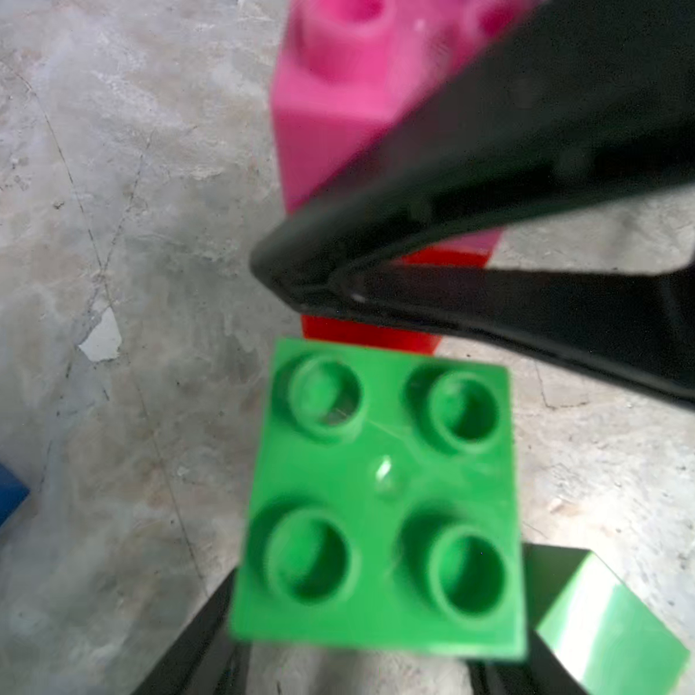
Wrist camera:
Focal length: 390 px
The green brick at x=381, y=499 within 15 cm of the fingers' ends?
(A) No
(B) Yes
(B) Yes
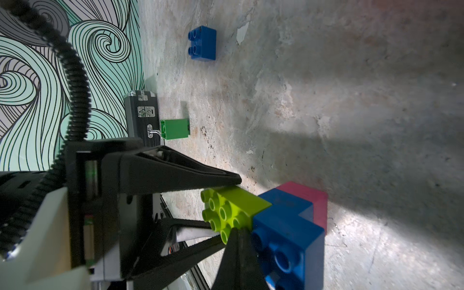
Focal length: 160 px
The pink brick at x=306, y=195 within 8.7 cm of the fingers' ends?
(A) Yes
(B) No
(A) Yes
